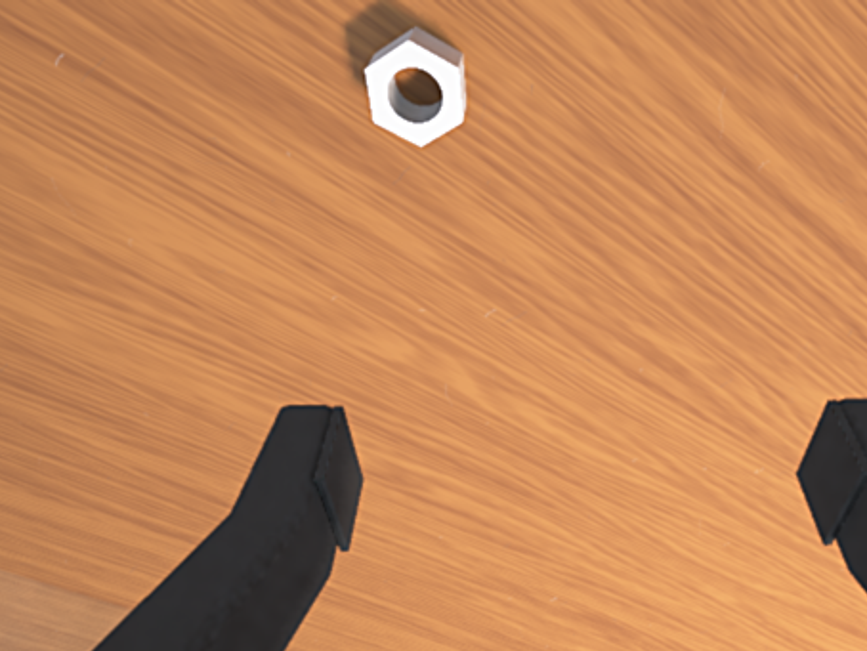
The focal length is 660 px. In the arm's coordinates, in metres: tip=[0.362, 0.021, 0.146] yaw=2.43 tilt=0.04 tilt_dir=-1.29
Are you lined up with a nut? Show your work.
Nut: pixel (411, 113)
Where the gripper would land: (563, 137)
Error right in the picture ≈ -0.045 m
Error up in the picture ≈ 0.011 m
Picture right, in the arm's axes = (cos(yaw), sin(yaw)) = (cos(2.43), sin(2.43)) = (-0.757, 0.653)
Picture up, in the arm's axes = (-sin(yaw), cos(yaw)) = (-0.653, -0.757)
Move = error right × picture right + error up × picture up = -0.045 × (-0.757, 0.653) + 0.011 × (-0.653, -0.757) = (0.027, -0.038) m
Target = tip + move = (0.362, 0.021) + (0.027, -0.038) = (0.389, -0.017) m
Length of the move = √(0.027² + (-0.038)²) = 0.047 m
Lined up (within 0.02 m)? 0.047 ≥ 0.02, so no
